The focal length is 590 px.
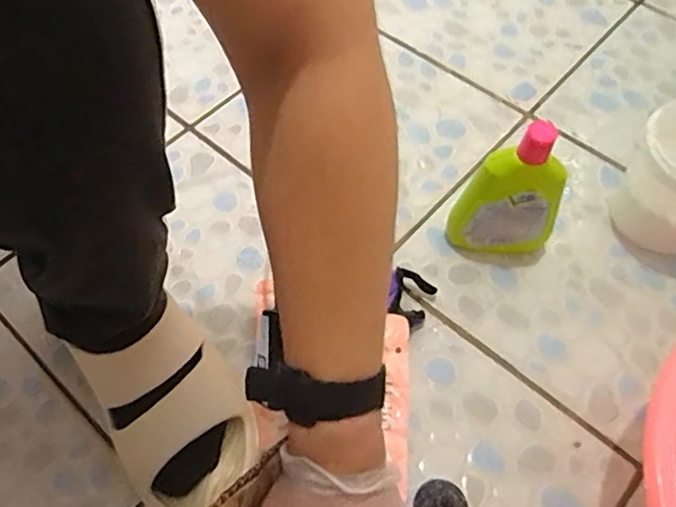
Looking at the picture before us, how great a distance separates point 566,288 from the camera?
62.0 cm

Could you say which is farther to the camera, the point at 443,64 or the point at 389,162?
the point at 443,64

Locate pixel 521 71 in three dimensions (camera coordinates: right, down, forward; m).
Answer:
(0.248, -0.247, 0.803)

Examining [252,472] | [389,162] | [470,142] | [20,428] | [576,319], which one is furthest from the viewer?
[470,142]

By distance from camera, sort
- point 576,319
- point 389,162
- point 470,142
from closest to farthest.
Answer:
point 389,162
point 576,319
point 470,142

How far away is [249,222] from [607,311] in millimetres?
385

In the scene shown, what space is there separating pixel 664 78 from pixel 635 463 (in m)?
0.514

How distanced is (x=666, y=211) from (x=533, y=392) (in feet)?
0.709

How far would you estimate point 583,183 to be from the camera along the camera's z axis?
0.689 metres

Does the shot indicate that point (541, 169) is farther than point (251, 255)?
No

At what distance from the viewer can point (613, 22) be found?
2.798 ft

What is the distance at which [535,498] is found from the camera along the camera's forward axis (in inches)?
20.18

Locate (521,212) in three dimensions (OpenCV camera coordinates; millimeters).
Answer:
(176, -39, 572)

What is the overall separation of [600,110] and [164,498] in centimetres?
66.7

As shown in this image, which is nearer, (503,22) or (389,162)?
(389,162)

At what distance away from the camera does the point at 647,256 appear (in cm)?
63.3

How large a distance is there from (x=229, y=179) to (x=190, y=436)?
0.295 metres

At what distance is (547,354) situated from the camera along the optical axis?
577 mm

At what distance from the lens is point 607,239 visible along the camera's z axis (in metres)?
0.650

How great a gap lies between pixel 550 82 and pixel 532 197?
1.022 ft

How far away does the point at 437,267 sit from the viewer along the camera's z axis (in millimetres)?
626

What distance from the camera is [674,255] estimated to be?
63.2cm

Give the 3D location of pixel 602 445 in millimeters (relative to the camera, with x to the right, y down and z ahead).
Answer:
(235, 171, 537)
